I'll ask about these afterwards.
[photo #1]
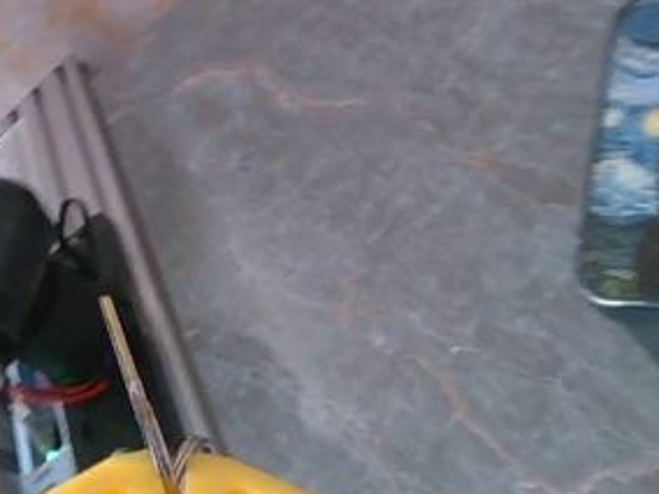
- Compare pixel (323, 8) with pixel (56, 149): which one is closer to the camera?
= pixel (323, 8)
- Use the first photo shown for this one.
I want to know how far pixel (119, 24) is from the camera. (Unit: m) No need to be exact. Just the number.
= 0.75
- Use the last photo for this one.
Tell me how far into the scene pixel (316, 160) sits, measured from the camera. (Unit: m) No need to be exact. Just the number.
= 0.53
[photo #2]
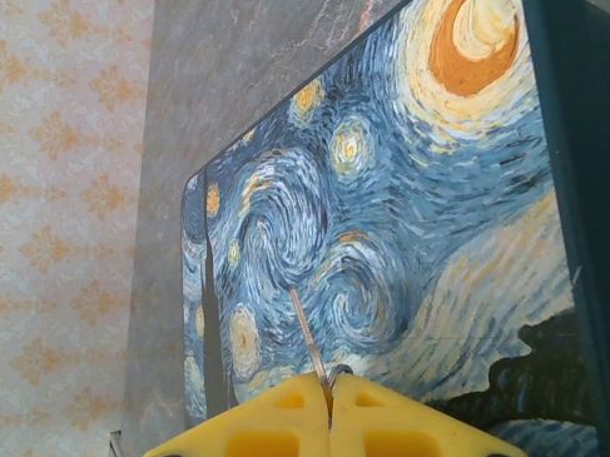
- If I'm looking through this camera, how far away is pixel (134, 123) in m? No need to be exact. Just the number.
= 0.67
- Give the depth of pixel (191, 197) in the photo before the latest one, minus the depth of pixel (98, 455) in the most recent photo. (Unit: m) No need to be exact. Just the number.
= -0.11
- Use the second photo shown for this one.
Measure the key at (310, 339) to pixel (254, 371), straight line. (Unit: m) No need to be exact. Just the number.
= 0.03
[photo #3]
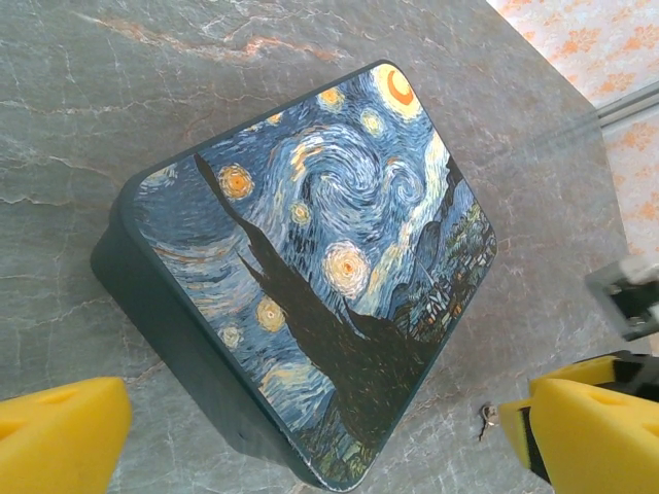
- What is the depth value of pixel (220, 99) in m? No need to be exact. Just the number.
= 0.24
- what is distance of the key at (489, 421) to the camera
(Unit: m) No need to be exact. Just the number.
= 0.31
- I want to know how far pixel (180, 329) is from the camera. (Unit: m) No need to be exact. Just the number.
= 0.13
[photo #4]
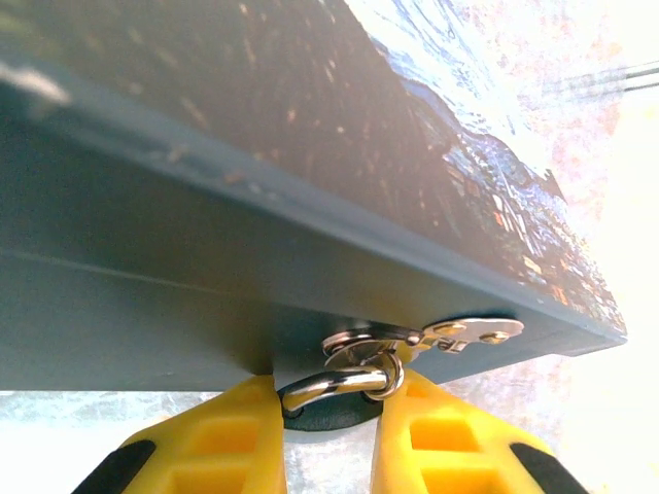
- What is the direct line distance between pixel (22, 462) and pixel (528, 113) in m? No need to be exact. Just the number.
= 0.41
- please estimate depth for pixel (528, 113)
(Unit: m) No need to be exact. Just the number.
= 0.36
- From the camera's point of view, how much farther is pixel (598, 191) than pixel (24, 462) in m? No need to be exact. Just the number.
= 0.40
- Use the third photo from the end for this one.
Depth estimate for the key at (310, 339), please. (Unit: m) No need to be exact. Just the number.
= 0.12
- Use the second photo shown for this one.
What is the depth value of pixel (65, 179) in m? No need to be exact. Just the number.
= 0.63
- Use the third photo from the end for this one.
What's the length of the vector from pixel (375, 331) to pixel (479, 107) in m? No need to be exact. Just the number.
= 0.05
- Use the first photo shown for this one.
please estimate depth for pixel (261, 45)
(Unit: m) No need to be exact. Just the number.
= 0.61
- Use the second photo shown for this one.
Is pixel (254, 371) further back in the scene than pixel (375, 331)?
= yep
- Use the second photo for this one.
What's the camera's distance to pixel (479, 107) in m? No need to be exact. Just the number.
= 0.08
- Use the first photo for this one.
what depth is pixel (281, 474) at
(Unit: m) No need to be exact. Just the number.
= 0.44
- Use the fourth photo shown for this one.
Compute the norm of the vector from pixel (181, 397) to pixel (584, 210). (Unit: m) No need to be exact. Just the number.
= 0.51
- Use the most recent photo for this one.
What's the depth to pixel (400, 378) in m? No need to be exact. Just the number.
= 0.08
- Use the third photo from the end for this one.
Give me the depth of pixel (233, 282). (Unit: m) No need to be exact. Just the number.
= 0.17
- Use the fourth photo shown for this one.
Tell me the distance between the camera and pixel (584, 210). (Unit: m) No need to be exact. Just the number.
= 0.49
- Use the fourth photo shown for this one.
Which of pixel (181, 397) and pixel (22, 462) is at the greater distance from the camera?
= pixel (181, 397)
